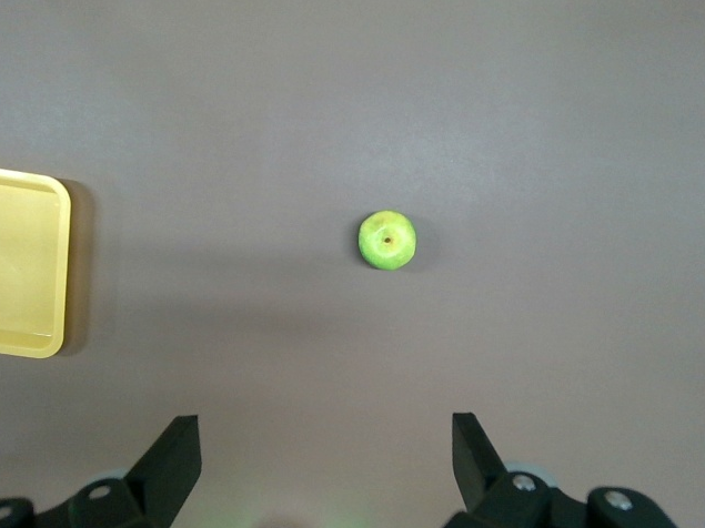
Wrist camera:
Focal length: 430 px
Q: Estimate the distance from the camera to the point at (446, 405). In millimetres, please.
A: About 655 mm.
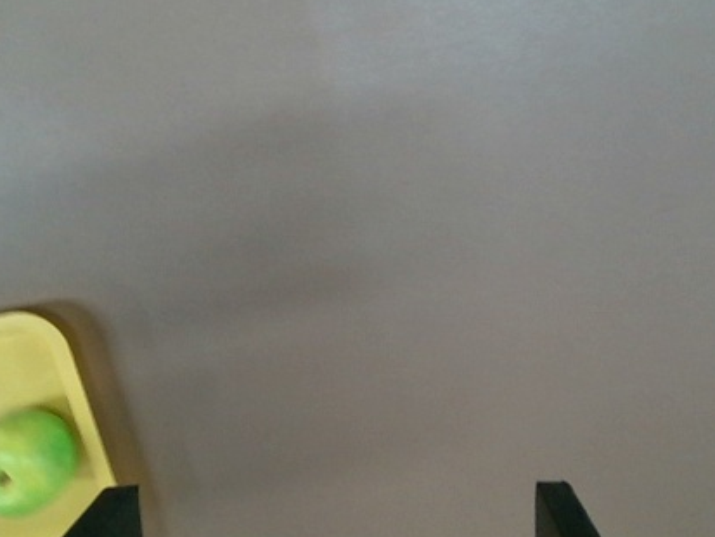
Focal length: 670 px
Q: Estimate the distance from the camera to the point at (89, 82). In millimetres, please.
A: About 516 mm.
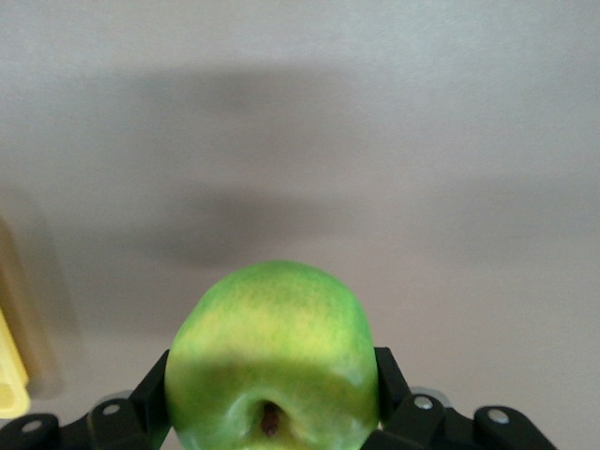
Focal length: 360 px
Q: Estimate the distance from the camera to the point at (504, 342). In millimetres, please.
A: About 365 mm.
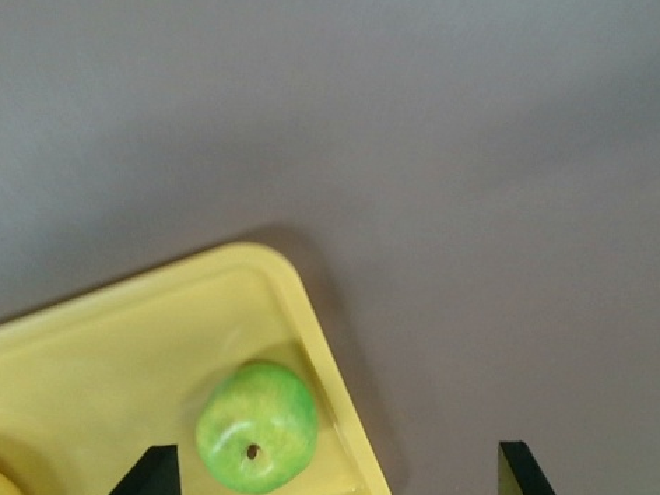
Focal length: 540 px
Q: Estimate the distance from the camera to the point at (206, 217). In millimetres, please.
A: About 364 mm.
